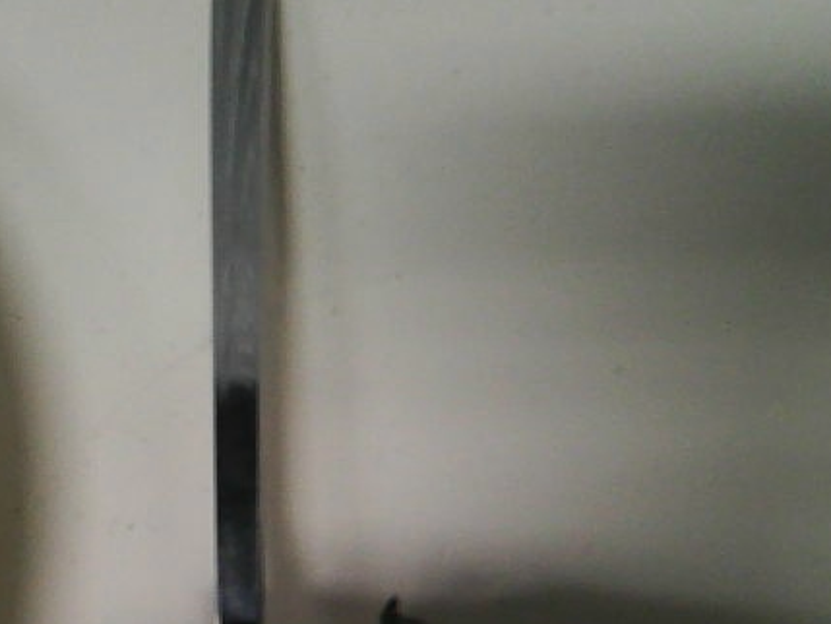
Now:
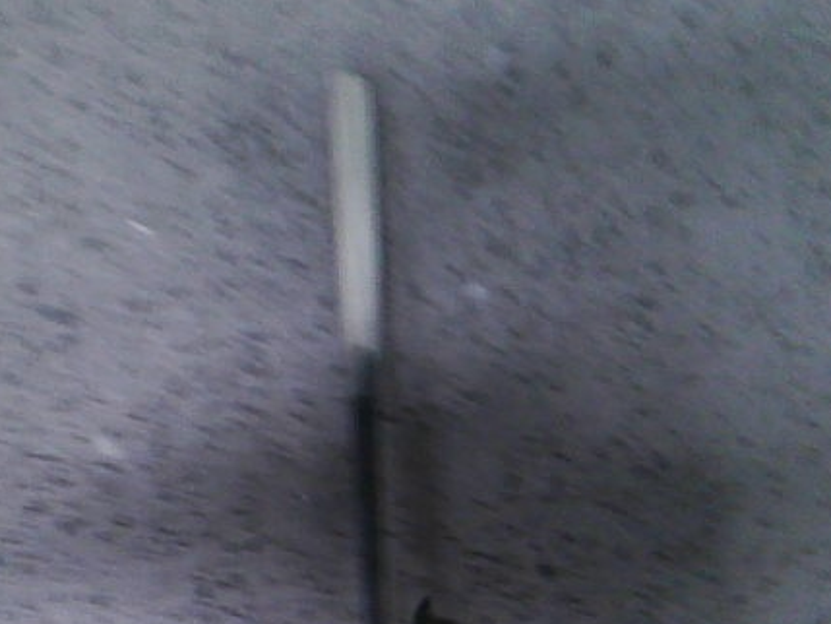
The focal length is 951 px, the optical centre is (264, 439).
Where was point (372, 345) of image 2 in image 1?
out of view
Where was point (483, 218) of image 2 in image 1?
out of view
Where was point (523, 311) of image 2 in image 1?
out of view
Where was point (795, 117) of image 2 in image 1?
out of view
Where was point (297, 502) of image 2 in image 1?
out of view
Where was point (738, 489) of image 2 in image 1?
out of view
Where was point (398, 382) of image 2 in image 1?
out of view
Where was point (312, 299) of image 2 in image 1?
out of view
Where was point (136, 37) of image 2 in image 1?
out of view
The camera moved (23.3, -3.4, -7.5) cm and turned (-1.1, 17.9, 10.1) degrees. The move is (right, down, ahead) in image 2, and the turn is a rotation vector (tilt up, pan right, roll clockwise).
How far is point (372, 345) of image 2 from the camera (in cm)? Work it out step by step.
In image 1: out of view, so can't triangulate
Estimated depth: about 20.6 cm
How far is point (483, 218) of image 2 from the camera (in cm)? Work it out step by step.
In image 1: out of view, so can't triangulate
Estimated depth: about 20.8 cm
